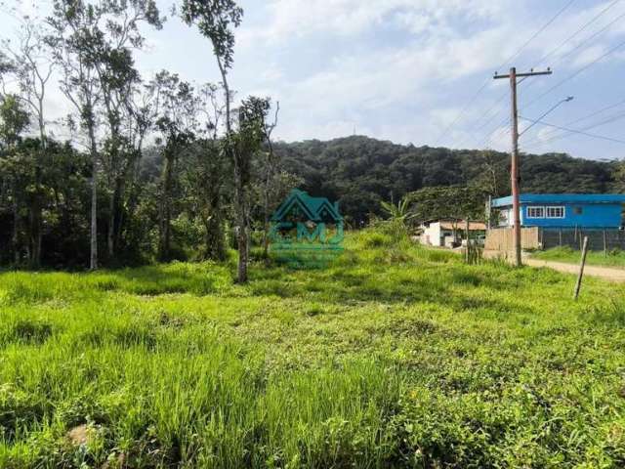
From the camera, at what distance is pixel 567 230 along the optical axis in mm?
19031

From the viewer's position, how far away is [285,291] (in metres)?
7.93

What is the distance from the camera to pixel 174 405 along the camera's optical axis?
227cm

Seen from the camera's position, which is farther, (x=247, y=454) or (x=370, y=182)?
(x=370, y=182)

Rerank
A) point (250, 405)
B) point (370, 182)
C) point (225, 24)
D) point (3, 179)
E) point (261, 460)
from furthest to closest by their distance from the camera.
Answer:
point (370, 182) → point (3, 179) → point (225, 24) → point (250, 405) → point (261, 460)

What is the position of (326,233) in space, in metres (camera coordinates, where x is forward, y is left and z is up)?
(19.14, -0.79, 0.08)

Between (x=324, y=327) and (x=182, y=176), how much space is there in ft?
44.3

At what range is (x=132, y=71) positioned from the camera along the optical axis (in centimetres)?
1461

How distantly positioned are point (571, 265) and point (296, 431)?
14.8m

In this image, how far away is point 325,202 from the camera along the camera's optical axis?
20469 mm

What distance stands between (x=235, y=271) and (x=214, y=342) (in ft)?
23.5

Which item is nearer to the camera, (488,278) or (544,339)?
(544,339)

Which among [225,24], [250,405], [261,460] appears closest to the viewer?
[261,460]

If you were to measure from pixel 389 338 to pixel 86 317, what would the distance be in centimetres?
397

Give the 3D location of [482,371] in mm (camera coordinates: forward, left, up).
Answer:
(3389, -1676, -1349)

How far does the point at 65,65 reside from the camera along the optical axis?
1379cm

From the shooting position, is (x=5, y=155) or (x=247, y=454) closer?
(x=247, y=454)

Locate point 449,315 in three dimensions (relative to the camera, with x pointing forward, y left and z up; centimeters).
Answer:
(574, -229, -134)

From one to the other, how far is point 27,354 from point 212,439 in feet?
7.60

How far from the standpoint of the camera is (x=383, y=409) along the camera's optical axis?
238 cm

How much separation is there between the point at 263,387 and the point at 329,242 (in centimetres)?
1496

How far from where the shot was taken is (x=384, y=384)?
2684 millimetres

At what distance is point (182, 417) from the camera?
2.22 m
